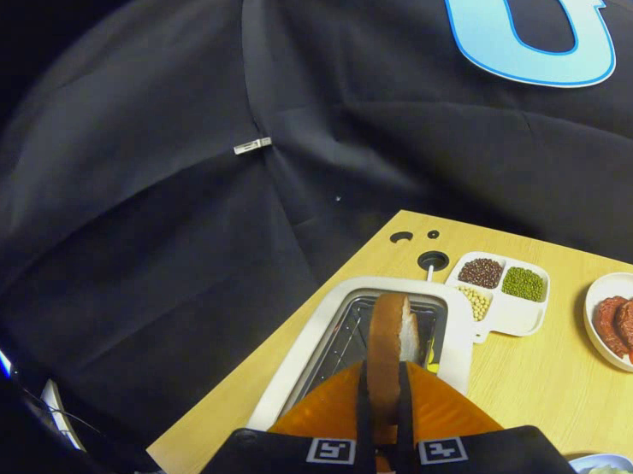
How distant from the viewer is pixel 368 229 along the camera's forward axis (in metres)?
0.773

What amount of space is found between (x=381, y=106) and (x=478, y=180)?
0.900 feet

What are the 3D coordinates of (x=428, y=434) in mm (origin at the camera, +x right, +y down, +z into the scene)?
(31, 74, 64)

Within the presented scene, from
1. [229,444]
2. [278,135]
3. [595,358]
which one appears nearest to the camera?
[229,444]

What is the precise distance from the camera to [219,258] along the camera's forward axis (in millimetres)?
707

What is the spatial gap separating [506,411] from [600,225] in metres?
0.437

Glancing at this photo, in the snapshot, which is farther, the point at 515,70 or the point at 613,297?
the point at 515,70

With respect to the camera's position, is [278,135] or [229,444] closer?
[229,444]

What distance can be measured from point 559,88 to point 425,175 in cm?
36.1

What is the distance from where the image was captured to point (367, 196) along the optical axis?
28.11 inches

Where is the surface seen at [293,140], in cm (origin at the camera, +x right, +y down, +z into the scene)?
(-7.1, -28.8, 69.8)

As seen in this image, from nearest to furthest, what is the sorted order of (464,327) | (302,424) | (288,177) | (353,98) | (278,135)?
(302,424)
(464,327)
(353,98)
(278,135)
(288,177)

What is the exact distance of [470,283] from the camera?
0.366 meters

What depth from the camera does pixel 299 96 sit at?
0.625m

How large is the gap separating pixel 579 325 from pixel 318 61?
0.784 metres

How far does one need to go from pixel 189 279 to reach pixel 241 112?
485mm

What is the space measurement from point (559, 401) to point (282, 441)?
1.064ft

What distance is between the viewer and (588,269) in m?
0.306

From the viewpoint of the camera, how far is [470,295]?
1.138ft

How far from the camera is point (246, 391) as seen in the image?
30.8cm

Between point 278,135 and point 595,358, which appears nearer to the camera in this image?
point 595,358

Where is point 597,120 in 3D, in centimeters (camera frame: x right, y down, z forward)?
(42.6, -24.3, 23.9)

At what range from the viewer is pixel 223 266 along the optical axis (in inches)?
28.32
